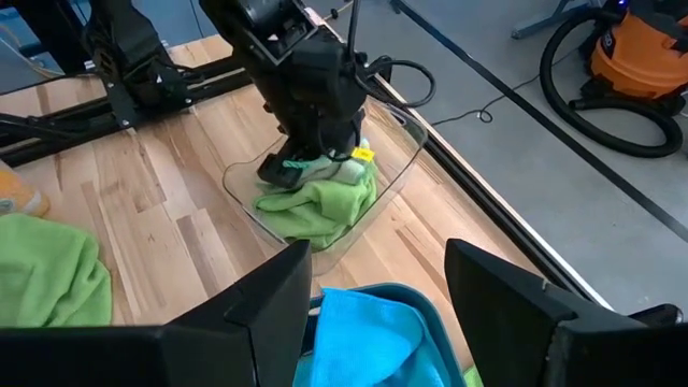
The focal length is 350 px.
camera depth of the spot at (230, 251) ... 19.2 inches
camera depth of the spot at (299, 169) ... 18.1 inches
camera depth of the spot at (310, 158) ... 18.3 inches
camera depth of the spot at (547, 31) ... 93.6 inches
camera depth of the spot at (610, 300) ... 53.0 inches
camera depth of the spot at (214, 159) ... 22.7 inches
